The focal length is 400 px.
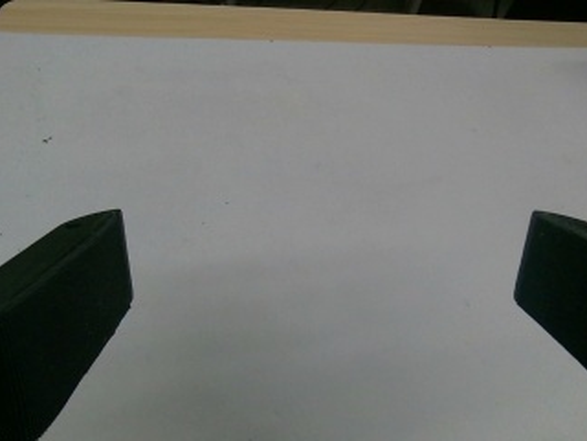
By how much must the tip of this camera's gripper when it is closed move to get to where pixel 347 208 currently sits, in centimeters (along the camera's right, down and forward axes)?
(1.8, -0.8, 10.4)

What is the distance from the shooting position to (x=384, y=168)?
0.783 ft

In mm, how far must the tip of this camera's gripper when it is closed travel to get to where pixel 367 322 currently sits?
81

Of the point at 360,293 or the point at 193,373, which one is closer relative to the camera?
the point at 193,373

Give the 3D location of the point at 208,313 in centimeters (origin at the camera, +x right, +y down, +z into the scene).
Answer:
(-3.6, 3.9, 16.8)

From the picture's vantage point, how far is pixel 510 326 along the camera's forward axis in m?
0.19

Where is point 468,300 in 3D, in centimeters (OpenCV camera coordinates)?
(8.5, 3.9, 19.1)

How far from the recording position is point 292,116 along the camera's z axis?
25.5 centimetres

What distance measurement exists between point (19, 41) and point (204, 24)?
13.8 centimetres

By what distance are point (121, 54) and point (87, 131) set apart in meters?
0.08

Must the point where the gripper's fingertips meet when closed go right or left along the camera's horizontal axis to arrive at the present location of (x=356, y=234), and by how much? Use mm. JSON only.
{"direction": "right", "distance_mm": 22}

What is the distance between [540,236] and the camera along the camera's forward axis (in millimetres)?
87

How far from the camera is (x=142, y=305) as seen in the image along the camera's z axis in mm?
166

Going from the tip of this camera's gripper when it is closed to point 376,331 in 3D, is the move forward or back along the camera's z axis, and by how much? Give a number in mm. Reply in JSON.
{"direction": "forward", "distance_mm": 63}

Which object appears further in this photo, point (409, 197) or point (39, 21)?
point (39, 21)

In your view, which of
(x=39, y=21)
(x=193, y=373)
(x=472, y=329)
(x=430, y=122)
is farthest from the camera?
(x=39, y=21)

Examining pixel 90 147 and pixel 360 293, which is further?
pixel 90 147

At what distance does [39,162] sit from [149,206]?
6.3 centimetres

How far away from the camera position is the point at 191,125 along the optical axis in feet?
0.78

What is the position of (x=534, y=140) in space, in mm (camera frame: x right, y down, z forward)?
(171, -57, 280)

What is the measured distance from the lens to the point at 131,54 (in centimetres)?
26.9

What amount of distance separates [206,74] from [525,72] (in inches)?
10.57

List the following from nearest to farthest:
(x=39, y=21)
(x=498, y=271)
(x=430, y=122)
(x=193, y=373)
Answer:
(x=193, y=373), (x=498, y=271), (x=430, y=122), (x=39, y=21)

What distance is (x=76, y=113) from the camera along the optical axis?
22.8 centimetres

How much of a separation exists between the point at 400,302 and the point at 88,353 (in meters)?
0.14

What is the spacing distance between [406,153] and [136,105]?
16.8cm

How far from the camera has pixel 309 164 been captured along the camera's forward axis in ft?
0.76
